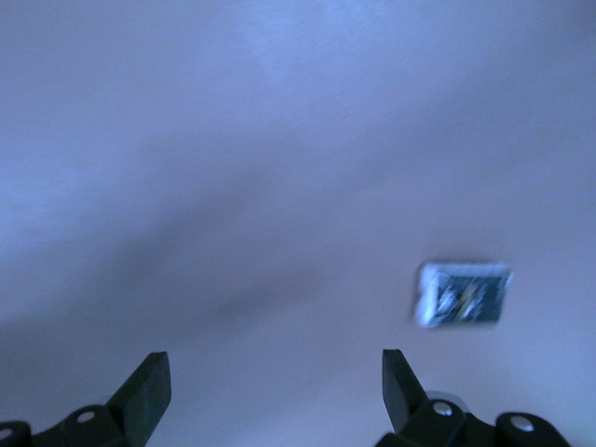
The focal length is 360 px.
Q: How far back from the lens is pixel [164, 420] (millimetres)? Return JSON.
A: {"value_mm": 351}
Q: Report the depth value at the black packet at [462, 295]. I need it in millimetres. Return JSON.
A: {"value_mm": 330}
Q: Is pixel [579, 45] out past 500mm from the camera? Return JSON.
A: {"value": false}
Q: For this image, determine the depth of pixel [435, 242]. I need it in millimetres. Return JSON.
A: {"value_mm": 325}
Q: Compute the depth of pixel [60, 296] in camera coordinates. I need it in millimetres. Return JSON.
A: {"value_mm": 297}
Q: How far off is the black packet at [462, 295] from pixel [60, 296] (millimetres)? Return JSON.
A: {"value_mm": 351}
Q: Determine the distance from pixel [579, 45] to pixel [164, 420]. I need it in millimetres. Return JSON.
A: {"value_mm": 490}
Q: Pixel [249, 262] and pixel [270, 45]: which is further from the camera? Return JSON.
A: {"value": "pixel [249, 262]"}
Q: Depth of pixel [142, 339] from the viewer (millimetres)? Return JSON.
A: {"value_mm": 319}
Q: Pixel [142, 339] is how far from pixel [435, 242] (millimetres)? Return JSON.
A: {"value_mm": 276}
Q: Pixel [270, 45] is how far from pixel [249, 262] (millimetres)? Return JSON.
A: {"value_mm": 170}
